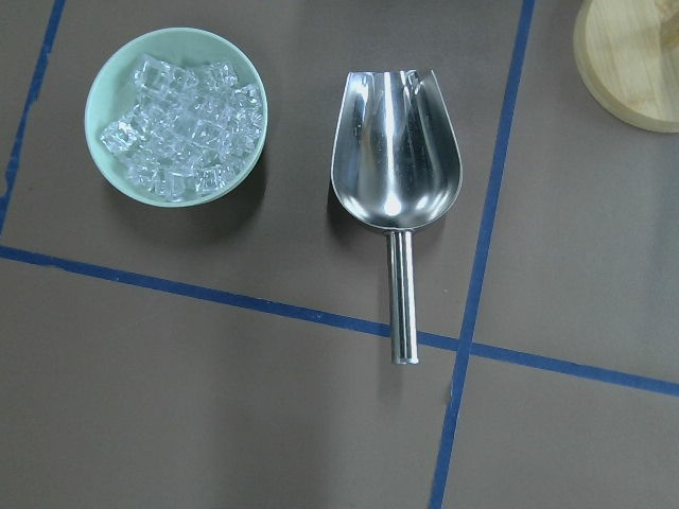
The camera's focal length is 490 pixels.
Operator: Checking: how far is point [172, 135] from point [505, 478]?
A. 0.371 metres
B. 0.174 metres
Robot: A
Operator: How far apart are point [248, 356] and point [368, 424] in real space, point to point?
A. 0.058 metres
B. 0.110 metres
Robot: B
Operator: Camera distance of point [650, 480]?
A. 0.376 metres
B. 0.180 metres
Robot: A
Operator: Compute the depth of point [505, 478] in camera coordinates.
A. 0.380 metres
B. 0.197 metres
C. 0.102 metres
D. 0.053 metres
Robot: A
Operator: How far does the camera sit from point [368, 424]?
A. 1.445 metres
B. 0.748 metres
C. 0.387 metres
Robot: C
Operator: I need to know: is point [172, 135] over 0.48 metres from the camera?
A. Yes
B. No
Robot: B
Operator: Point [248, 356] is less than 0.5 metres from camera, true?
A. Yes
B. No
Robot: A
